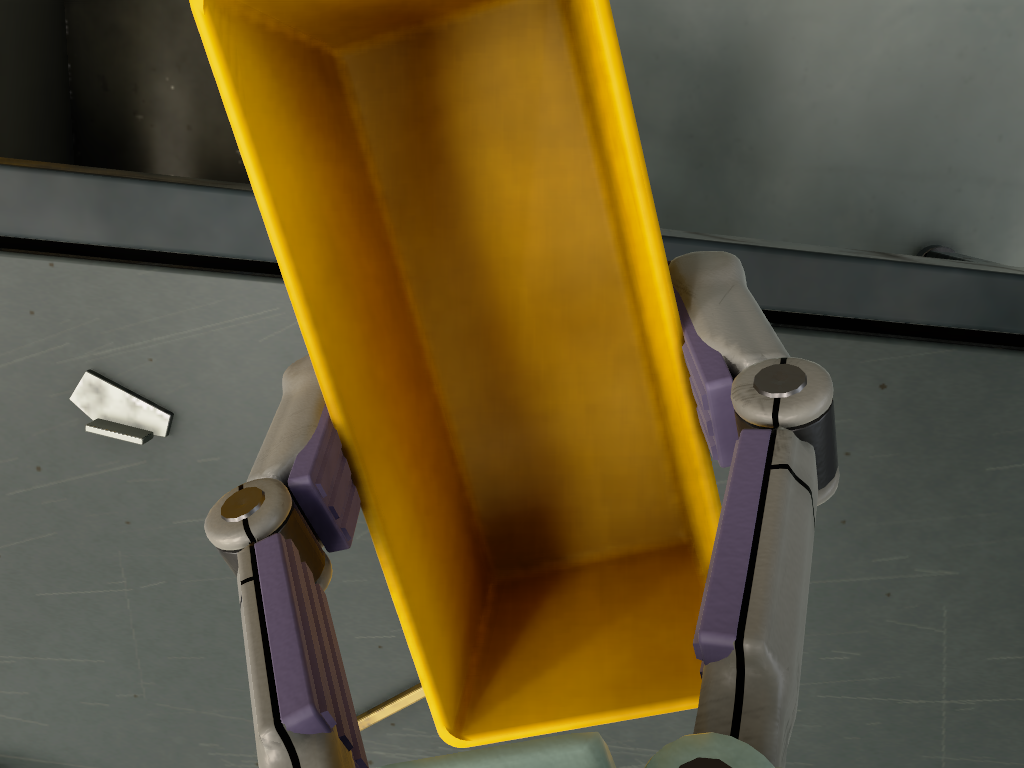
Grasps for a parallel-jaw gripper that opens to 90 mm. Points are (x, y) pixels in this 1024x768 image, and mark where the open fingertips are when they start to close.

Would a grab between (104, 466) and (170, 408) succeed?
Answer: Yes

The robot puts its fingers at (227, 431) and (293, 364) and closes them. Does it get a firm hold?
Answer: No

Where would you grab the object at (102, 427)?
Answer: [[123, 463], [130, 390]]

